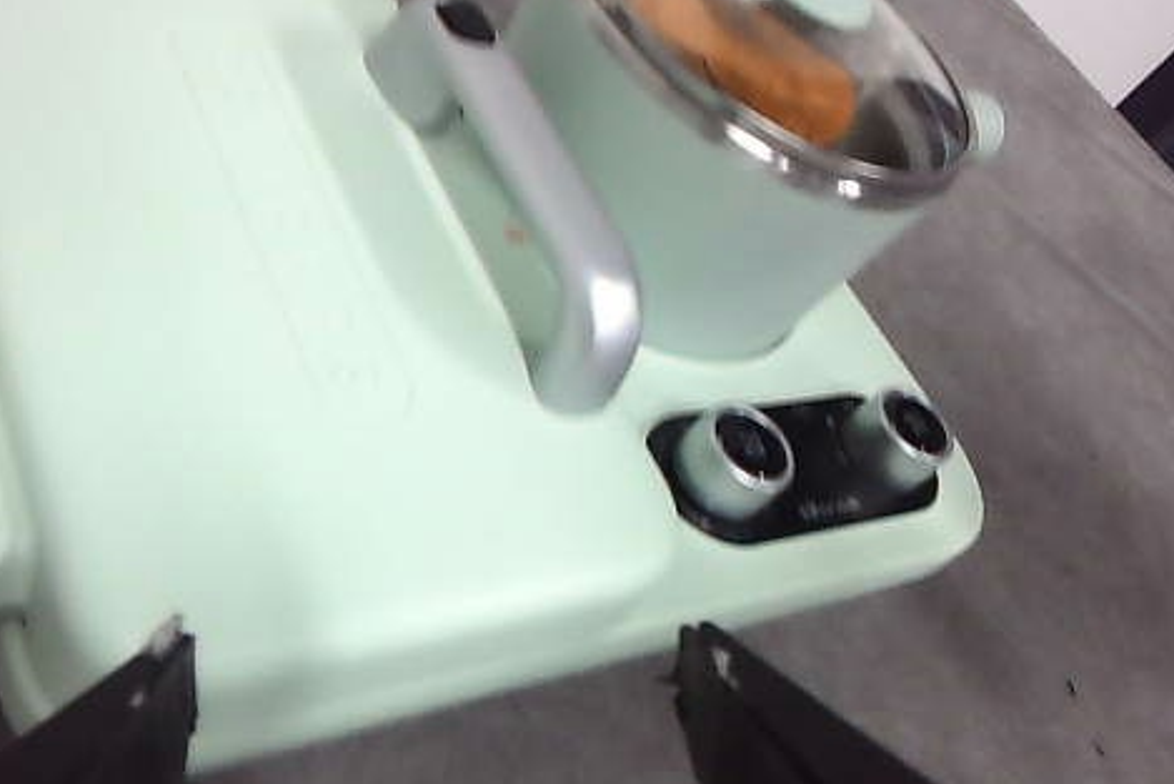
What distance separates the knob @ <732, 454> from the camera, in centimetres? 34.9cm
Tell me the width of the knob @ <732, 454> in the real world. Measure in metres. 0.033m
